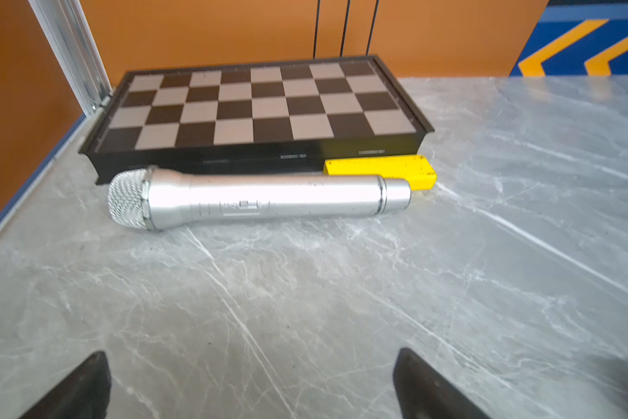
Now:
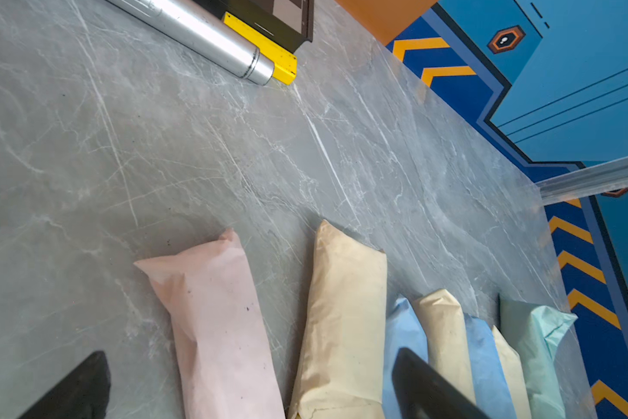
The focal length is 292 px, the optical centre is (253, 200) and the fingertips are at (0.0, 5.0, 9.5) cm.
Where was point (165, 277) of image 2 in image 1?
out of view
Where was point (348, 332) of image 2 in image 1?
out of view
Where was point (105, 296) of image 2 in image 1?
out of view
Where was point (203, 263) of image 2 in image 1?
out of view
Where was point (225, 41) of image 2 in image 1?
[341, 191]
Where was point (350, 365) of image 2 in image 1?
out of view
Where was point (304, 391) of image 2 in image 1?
out of view
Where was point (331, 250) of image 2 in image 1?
out of view
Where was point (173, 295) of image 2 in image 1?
out of view
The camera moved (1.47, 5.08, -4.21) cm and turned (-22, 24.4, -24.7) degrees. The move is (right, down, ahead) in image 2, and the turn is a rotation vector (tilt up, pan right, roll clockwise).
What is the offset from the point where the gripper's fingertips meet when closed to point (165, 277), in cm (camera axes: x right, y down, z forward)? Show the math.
In image 1: out of view, so can't triangulate
Depth by eye ≈ 17.3 cm
Right of the camera ≈ -5.2 cm
Down from the camera ≈ 4.3 cm
From the fingertips = (right, down, depth) - fingertips = (-5.2, 4.3, 17.3) - (0.0, 5.0, 9.5) = (-5.2, -0.7, 7.8) cm
Is that point where the fingertips would close? no
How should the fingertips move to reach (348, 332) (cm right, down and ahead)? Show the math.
In image 1: out of view, so can't triangulate
Depth by eye ≈ 23.1 cm
Right of the camera ≈ 7.5 cm
Down from the camera ≈ 9.8 cm
From the fingertips = (right, down, depth) - fingertips = (7.5, 9.8, 23.1) - (0.0, 5.0, 9.5) = (7.5, 4.8, 13.6) cm
Is that point where the fingertips would close? no
